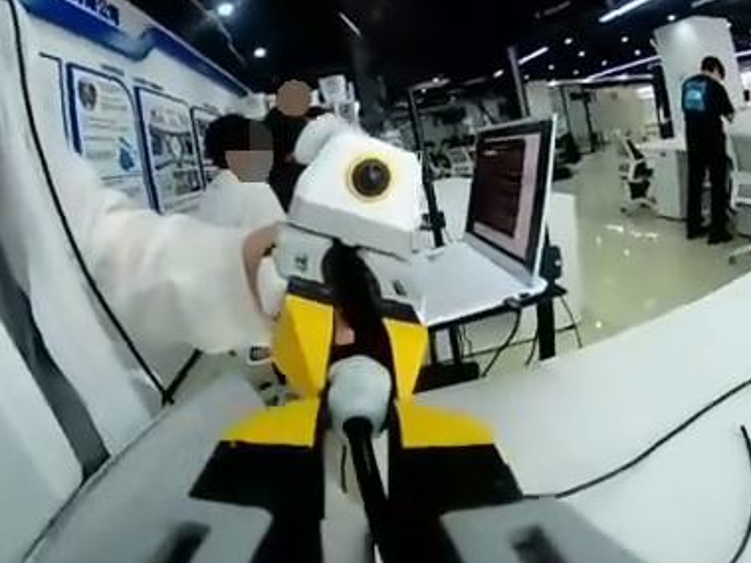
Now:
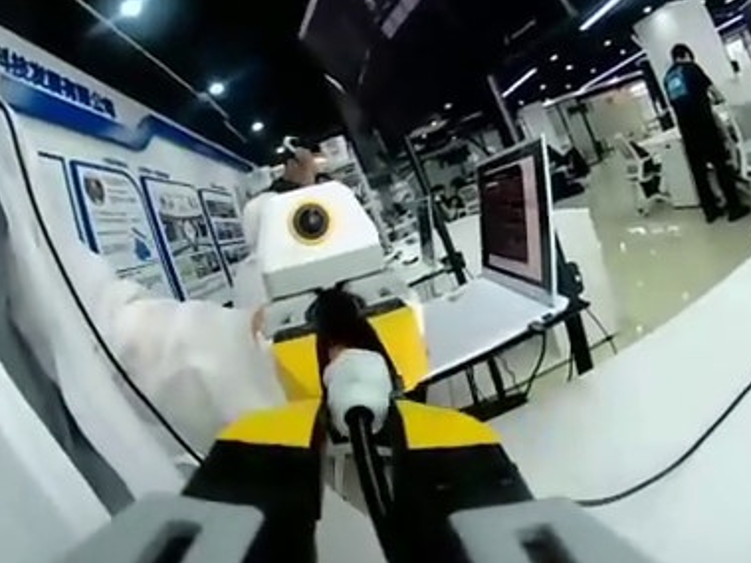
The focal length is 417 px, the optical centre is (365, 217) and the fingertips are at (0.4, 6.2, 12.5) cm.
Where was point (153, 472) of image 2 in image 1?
[112, 393]
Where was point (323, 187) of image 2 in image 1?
[335, 128]
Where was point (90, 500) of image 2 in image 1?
[50, 427]
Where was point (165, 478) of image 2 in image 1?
[122, 400]
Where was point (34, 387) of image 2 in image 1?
[2, 296]
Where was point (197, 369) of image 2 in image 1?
[173, 284]
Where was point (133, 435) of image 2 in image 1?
[97, 352]
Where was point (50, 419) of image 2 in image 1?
[16, 333]
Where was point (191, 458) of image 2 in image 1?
[146, 376]
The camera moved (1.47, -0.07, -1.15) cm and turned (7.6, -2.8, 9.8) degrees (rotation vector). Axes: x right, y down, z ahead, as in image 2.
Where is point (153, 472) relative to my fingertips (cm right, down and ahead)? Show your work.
Same point in image 1: (112, 393)
Lens distortion: too large to triangulate
Estimated depth ≈ 23.2 cm
Right of the camera ≈ -15.4 cm
Down from the camera ≈ 18.6 cm
From the fingertips = (right, down, depth) - fingertips = (-15.4, 18.6, 23.2) - (0.4, 6.2, 12.5) = (-15.8, 12.4, 10.7) cm
Between the fingers? no
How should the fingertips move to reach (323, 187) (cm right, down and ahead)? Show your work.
Same point in image 1: (335, 128)
Lens distortion: small
With the camera's turn undone = (335, 128) rotated by (-7.6, 2.8, -9.8) degrees = (346, 189)
Disparity in x = 346 - 323 = 23 px
Pixels from centre = 346 - 365 = -19 px
Depth = (focal length * move right - pixels from centre * move ahead) / disparity = (417 * 1.47 - (-19) * (-1.15)) / 23 = (612.99 - 21.85) / 23 = 591.14 / 23 = 25.7 cm
Right of the camera = (x - centre x) * depth / focal length = (323 - 365) * 25.7 / 417 = -2.6 cm
Down from the camera = (y - centre y) * depth / focal length = (187 - 217) * 25.7 / 417 = -1.8 cm
From the fingertips = (right, down, depth) - fingertips = (-2.6, -1.8, 25.7) - (0.4, 6.2, 12.5) = (-3.0, -8.0, 13.2) cm
Between the fingers? no
